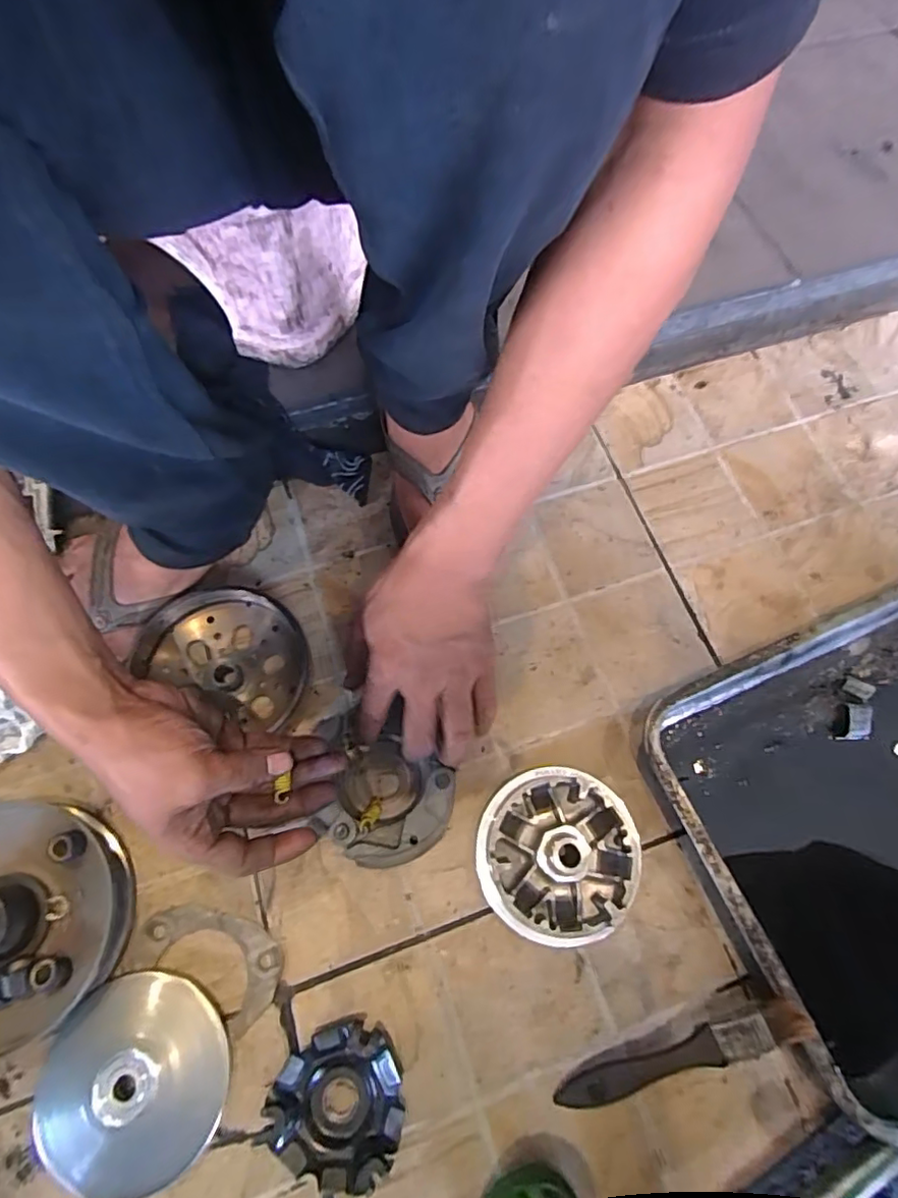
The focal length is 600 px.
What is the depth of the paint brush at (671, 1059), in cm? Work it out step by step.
Edges: (553, 1095), (804, 1014)
True span parallel to the image plane: about 16.8 cm
Span in the image = sqrt((804 - 553)^2 + (1095 - 1014)^2) = 264 px
Distance = focal length * true span / span in the image = 600 * 16.8 / 264 = 38.2 cm
